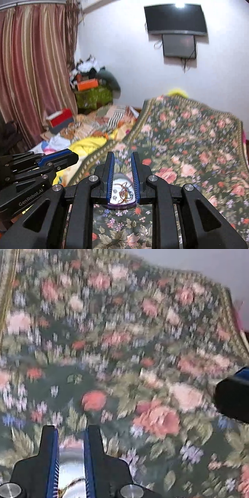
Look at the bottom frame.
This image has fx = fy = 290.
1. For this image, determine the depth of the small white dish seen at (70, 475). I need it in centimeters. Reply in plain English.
The camera is separated from the small white dish seen at (70, 475) by 25.6 centimeters.
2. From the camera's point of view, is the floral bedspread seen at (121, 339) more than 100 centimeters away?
no
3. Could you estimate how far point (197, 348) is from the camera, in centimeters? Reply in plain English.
Along the camera's viewing axis, point (197, 348) is 73.0 centimeters out.
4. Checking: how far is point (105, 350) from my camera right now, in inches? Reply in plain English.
Looking through the camera, point (105, 350) is about 20.5 inches away.
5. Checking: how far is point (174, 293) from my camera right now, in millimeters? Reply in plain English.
The depth of point (174, 293) is 804 millimeters.
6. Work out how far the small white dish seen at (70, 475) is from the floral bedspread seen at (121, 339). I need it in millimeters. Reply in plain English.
The real-world distance between the small white dish seen at (70, 475) and the floral bedspread seen at (121, 339) is approximately 342 millimeters.
